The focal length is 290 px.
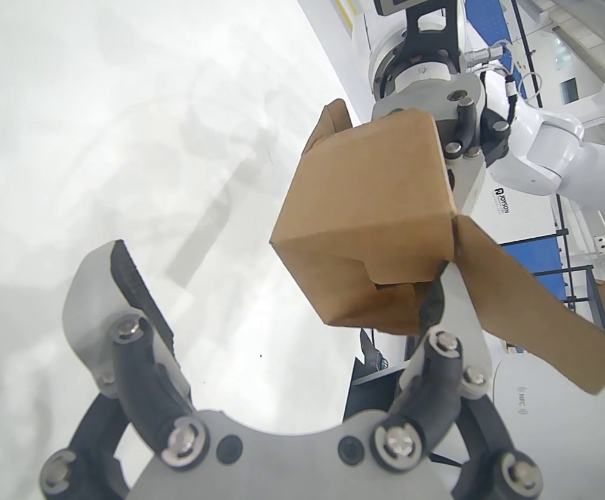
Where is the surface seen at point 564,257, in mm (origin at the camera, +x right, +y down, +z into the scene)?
(2839, 83, 3032)

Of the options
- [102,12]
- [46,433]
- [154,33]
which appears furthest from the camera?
[154,33]

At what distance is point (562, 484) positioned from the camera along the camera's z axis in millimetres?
336

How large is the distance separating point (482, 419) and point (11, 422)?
0.739 ft

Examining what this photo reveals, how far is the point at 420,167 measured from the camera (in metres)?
0.123

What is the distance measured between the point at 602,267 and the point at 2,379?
5141mm

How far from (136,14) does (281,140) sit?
207 millimetres

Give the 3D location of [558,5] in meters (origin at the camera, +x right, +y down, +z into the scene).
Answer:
(4.357, -4.141, 4.410)

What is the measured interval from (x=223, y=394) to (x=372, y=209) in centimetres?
22.5

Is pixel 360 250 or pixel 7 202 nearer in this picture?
pixel 360 250

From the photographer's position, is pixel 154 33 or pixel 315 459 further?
pixel 154 33

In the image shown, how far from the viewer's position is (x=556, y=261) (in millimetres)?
3016

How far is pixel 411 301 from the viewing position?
0.148 metres

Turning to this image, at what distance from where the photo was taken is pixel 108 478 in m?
0.064

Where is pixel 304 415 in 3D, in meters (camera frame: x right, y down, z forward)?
(0.003, 0.195, 0.335)

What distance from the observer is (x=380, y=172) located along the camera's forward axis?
13.3 centimetres

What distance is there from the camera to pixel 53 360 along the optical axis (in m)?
0.163

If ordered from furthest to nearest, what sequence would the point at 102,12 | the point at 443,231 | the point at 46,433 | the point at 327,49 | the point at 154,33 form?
the point at 327,49, the point at 154,33, the point at 102,12, the point at 46,433, the point at 443,231

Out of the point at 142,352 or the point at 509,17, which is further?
the point at 509,17

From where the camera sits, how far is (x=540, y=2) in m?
4.571

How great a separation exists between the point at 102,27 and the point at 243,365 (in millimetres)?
329

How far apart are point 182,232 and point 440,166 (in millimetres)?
213

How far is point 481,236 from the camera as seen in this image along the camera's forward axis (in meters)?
0.102
